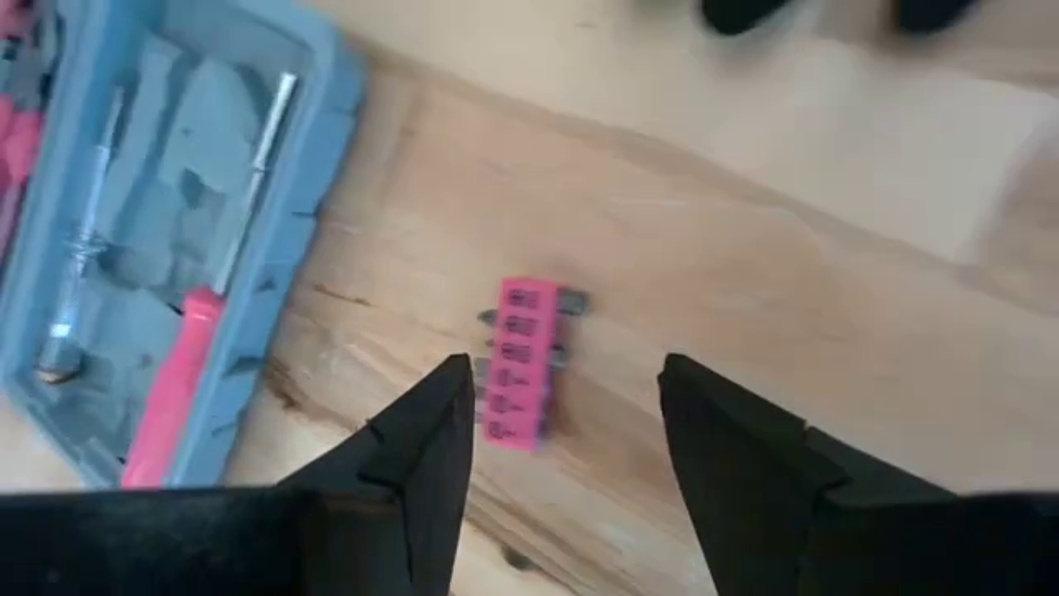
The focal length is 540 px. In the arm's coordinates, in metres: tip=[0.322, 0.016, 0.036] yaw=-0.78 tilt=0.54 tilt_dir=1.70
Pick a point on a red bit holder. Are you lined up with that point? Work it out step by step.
Red bit holder: pixel (517, 374)
Where the gripper would land: (634, 361)
Gap right in the image ~ -0.032 m
Gap up in the image ~ -0.005 m
Image right, in the arm's axes = (cos(yaw), sin(yaw)) = (cos(-0.78), sin(-0.78)) = (0.711, -0.703)
Image up, in the arm's axes = (-sin(yaw), cos(yaw)) = (0.703, 0.711)
Move = gap right * image right + gap up * image up = -0.032 * (0.711, -0.703) + (-0.005) * (0.703, 0.711) = (-0.026, 0.019) m
Target = tip + move = (0.322, 0.016) + (-0.026, 0.019) = (0.296, 0.035) m
Length of the move = sqrt((-0.026)**2 + 0.019**2) = 0.032 m
Lined up (within 0.02 m)? 0.032 >= 0.02, so no
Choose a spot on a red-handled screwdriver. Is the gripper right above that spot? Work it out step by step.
Red-handled screwdriver: pixel (171, 398)
Where the gripper would land: (634, 361)
Gap right in the image ~ -0.164 m
Gap up in the image ~ -0.020 m
Image right, in the arm's axes = (cos(yaw), sin(yaw)) = (cos(-0.78), sin(-0.78)) = (0.711, -0.703)
Image up, in the arm's axes = (-sin(yaw), cos(yaw)) = (0.703, 0.711)
Move = gap right * image right + gap up * image up = -0.164 * (0.711, -0.703) + (-0.020) * (0.703, 0.711) = (-0.131, 0.101) m
Target = tip + move = (0.322, 0.016) + (-0.131, 0.101) = (0.191, 0.117) m
Length of the move = sqrt((-0.131)**2 + 0.101**2) = 0.165 m
Lined up (within 0.02 m)? 0.165 >= 0.02, so no
